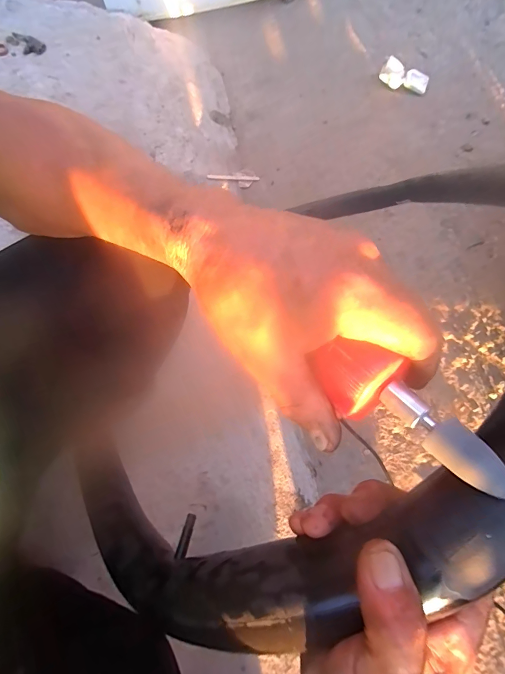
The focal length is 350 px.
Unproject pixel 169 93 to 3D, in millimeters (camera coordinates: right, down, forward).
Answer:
(-216, -632, 919)

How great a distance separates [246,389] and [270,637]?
19.20 inches

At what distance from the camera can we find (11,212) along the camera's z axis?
9.94 inches

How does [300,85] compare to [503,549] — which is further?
[300,85]

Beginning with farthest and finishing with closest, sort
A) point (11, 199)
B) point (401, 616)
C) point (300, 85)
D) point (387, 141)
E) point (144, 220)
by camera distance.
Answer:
point (300, 85), point (387, 141), point (11, 199), point (144, 220), point (401, 616)

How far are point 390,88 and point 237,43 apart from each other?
0.474 m

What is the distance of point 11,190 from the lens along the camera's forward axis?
0.236 m

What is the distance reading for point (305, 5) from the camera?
1.139 meters

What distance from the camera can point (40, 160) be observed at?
0.223m

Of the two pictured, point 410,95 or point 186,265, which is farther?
point 410,95

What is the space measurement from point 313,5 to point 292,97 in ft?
1.386

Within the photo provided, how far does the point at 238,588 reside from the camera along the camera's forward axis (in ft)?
0.659

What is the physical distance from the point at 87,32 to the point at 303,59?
609 millimetres

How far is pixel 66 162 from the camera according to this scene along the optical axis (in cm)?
21.8

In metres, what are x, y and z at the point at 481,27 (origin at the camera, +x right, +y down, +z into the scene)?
(0.706, -0.953, 1.090)

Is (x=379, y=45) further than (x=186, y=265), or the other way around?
(x=379, y=45)

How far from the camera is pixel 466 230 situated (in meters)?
0.881

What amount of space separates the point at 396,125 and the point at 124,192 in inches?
39.92

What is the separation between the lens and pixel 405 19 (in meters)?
1.106

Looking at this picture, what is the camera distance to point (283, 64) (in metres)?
1.061

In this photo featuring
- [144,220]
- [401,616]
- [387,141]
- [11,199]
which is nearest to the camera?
[401,616]

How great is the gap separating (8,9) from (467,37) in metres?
1.296

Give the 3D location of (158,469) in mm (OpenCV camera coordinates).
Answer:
(-165, 232, 621)
